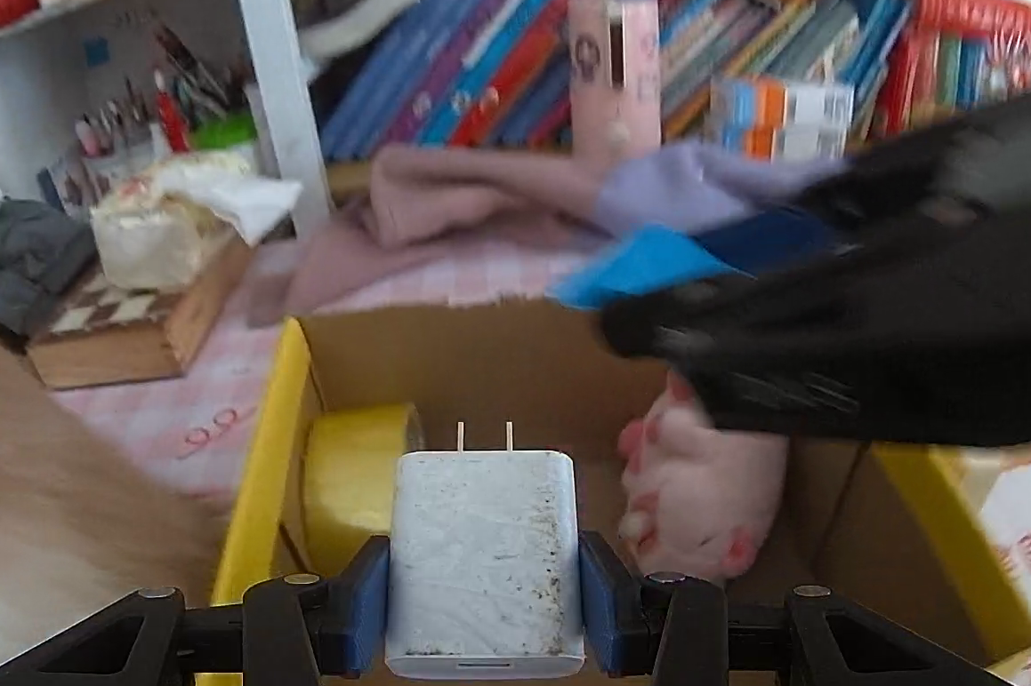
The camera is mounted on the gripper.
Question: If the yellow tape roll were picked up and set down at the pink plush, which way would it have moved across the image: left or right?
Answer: Right

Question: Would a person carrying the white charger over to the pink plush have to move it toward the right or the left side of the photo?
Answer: Right

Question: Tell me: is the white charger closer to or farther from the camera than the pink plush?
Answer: Closer

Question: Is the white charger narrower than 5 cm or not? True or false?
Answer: True

